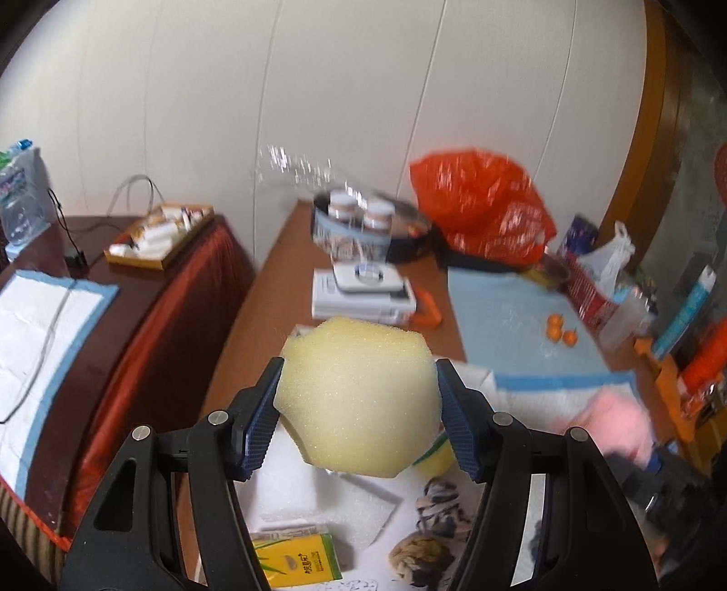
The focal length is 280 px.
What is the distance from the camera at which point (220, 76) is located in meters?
0.480

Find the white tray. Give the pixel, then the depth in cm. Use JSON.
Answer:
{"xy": [373, 505], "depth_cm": 19.4}

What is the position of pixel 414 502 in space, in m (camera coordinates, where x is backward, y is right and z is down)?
(-0.214, 0.053, 0.200)

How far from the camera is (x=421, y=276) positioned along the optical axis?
0.531 metres

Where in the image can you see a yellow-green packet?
(302, 562)

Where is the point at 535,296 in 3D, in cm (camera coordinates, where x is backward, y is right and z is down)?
(-54.7, 39.9, 0.0)

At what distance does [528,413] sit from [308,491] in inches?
12.14

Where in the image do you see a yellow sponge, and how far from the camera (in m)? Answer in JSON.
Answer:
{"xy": [357, 400], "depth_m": 0.087}

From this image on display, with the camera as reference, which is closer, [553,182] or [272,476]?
[272,476]

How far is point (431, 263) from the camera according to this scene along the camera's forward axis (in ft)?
1.886

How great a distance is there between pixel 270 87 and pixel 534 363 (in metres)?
0.824

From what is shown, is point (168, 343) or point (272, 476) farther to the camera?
point (168, 343)

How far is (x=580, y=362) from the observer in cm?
41.9

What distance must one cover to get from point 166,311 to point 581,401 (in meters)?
0.780

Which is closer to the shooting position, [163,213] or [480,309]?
[480,309]

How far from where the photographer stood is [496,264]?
537mm

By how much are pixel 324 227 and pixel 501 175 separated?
36.7cm

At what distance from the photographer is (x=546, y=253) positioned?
0.630 m

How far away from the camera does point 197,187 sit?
0.676 meters

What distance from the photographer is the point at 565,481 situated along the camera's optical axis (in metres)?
0.046
